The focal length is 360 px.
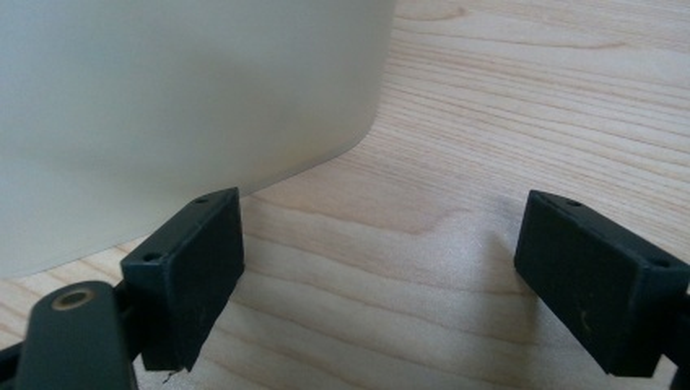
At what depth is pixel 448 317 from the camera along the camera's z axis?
0.299 feet

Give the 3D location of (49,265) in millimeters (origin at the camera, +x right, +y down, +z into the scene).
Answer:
(-82, 20, 98)

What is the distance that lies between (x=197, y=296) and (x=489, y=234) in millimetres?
78

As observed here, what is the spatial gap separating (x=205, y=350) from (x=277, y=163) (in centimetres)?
5.3

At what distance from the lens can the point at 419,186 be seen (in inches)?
4.33

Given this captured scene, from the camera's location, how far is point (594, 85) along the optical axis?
0.426 feet

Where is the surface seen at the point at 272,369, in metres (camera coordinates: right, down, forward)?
(-0.017, 0.043, 0.086)

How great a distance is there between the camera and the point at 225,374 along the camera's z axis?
8.5cm

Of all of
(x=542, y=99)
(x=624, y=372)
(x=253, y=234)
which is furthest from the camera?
(x=542, y=99)

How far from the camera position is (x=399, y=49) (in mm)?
140

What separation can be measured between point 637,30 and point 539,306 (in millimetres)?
129

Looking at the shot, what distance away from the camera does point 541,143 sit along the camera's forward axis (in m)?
0.117

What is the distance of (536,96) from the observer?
12.7 centimetres

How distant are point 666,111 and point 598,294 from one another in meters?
0.101

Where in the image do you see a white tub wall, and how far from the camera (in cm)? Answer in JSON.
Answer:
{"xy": [178, 104], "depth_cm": 7.4}

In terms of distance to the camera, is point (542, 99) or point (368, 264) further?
point (542, 99)

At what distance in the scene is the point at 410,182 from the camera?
111mm

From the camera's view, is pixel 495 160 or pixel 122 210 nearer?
pixel 122 210
